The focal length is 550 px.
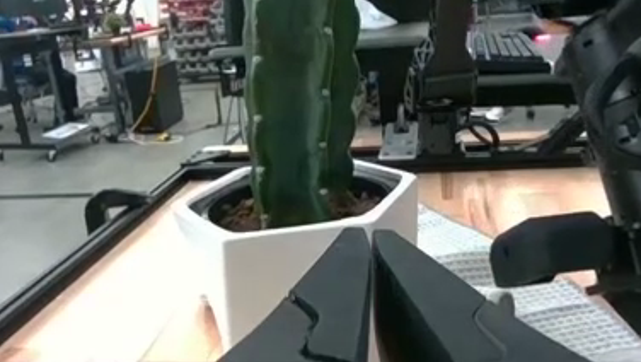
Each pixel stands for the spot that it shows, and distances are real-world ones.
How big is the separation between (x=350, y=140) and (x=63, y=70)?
4.77 meters

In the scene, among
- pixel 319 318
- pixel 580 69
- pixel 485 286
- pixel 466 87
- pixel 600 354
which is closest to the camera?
pixel 319 318

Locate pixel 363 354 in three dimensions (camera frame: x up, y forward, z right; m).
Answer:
(-0.020, 0.064, 0.005)

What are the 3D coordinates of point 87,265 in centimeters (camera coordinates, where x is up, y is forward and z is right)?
(-9.1, 59.8, -25.2)

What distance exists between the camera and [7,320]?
19.40 inches

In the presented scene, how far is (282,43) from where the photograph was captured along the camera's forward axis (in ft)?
0.97

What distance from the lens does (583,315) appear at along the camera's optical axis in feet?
1.36

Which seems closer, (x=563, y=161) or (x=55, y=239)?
(x=563, y=161)

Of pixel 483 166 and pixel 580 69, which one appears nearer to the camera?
pixel 580 69

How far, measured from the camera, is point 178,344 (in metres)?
0.46

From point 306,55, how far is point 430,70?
0.44 m

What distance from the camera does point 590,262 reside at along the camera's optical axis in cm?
25.7

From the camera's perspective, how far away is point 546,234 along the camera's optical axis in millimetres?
250

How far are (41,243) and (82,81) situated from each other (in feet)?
8.15

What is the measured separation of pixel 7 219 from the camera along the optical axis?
3.04 metres

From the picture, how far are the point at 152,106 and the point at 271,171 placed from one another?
4.36 meters

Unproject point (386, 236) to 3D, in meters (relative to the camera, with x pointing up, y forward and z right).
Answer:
(-0.010, 0.101, 0.012)

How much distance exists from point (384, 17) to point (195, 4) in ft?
13.24

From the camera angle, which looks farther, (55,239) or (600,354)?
(55,239)

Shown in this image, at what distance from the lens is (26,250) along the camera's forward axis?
2668 millimetres

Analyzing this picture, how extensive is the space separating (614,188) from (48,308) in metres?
0.49

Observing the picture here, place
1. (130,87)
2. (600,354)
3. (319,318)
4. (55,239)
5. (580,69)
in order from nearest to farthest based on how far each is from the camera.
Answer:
(319,318) → (580,69) → (600,354) → (55,239) → (130,87)

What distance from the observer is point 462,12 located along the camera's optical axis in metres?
0.64
